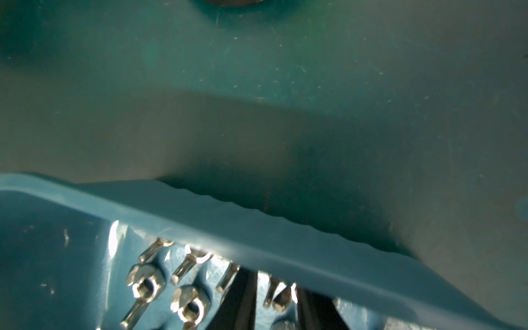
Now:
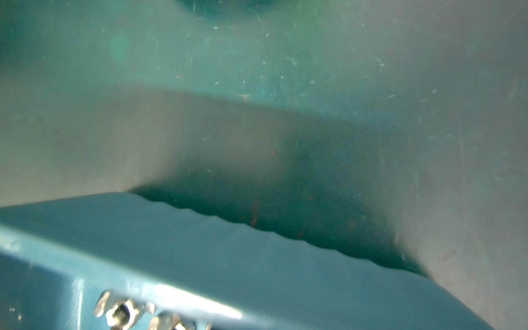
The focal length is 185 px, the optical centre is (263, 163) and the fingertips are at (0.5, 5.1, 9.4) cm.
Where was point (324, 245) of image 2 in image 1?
[327, 230]
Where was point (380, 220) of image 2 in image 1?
[377, 210]
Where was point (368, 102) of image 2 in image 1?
[368, 105]
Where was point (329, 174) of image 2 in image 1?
[332, 168]
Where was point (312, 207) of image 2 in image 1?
[317, 197]
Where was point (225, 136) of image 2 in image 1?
[241, 133]
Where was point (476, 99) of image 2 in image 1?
[463, 106]
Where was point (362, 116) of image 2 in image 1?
[362, 118]
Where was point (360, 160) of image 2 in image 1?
[360, 157]
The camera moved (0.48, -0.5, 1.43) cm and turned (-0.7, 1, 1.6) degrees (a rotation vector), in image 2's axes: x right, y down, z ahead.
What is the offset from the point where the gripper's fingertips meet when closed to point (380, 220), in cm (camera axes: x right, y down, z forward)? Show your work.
Same point in image 1: (377, 210)
Lens distortion: small
With the camera's turn undone = (377, 210) rotated by (0.7, -1, -1.6) degrees = (373, 204)
Parallax in y = 204 − 220 = -16 px
Pixels from centre = 204 − 163 = 41 px
Depth = (focal length × move down − pixels from centre × move ahead) ÷ parallax = (185 × (-0.5) − 41 × 1.43) ÷ (-16) = (-92.5 − 58.63) ÷ (-16) = -151.13 ÷ (-16) = 9.4 cm
Right of the camera ≈ 6.0 cm
Down from the camera ≈ 2.7 cm
From the fingertips = (right, down, depth) − fingertips = (6.0, 2.7, 9.4) − (0.5, 5.1, 9.4) = (5.5, -2.4, 0.0) cm
Between the fingers? no
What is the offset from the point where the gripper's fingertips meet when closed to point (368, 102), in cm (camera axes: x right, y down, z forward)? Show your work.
Same point in image 1: (368, 105)
Lens distortion: small
With the camera's turn undone = (368, 105) rotated by (0.7, -1, -1.6) degrees = (363, 100)
Parallax in x = 363 − 368 = -5 px, too small to triangulate
Estimated depth ≈ 9.7 cm
Right of the camera ≈ 5.5 cm
Down from the camera ≈ -3.0 cm
From the fingertips = (right, down, depth) − fingertips = (5.5, -3.0, 9.7) − (0.5, 5.1, 9.4) = (5.0, -8.1, 0.3) cm
Between the fingers? no
